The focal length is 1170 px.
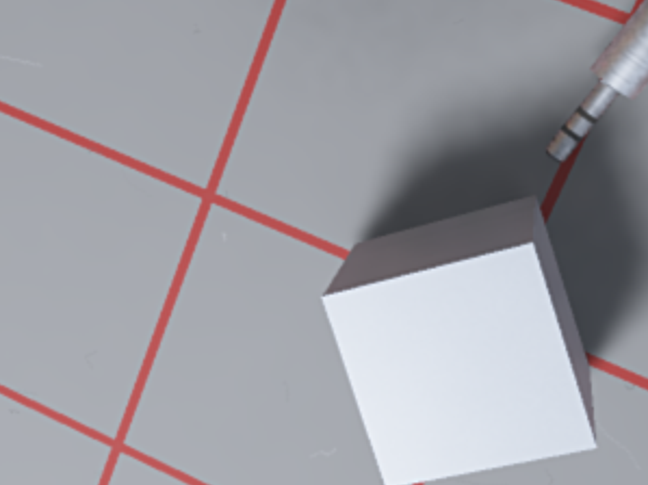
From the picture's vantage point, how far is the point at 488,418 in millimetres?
171

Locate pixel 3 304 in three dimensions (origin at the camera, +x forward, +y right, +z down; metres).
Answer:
(0.215, -0.060, 0.012)

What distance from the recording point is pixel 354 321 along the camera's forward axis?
6.72 inches

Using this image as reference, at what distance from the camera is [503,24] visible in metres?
0.19

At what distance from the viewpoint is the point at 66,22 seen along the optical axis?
0.20m

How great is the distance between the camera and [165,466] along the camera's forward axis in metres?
0.22

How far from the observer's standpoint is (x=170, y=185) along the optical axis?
20.3 centimetres

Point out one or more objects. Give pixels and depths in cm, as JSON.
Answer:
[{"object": "block", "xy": [462, 345], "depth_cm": 16.9}]

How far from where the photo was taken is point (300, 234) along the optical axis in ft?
0.66

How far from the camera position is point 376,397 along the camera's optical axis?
0.568ft
